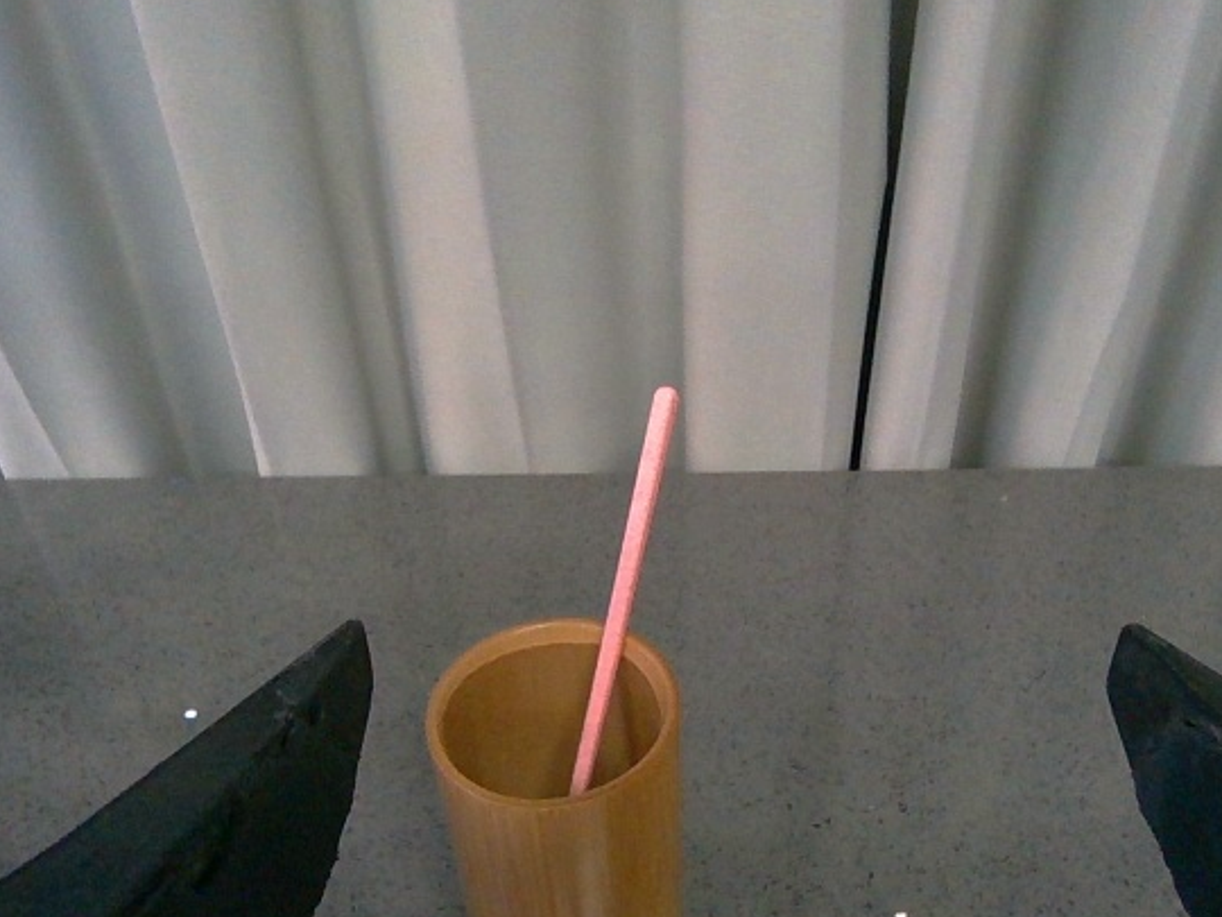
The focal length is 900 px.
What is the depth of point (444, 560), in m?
0.58
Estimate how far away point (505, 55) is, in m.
0.51
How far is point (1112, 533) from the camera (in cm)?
59.4
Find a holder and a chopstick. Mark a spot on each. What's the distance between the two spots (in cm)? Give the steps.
Holder: at (557, 866), depth ≈ 27.4 cm
Chopstick: at (623, 569), depth ≈ 31.0 cm
Difference across the image ≈ 8.8 cm
Depth difference = 31.0 − 27.4 = 3.6 cm
Distance = √(difference across the image² + depth difference²) = √(8.8² + 3.6²) = 9.5 cm
